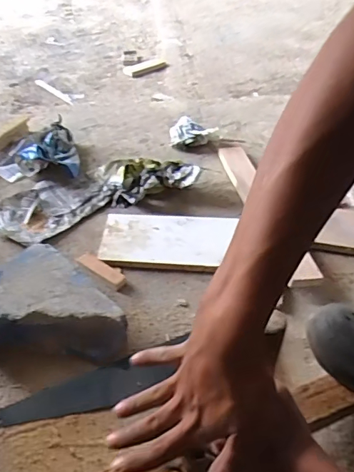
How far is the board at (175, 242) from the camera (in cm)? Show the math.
Opposite edges: (100, 240), (228, 245)
True size: about 25.3 cm
Size in pixels = sqrt((228 - 100)^2 + (245 - 240)^2) = 128 px
Focal length: about 450 px
Distance from the camera = focal length * true size / size in pixels = 450 * 25.3 / 128 = 88.9 cm
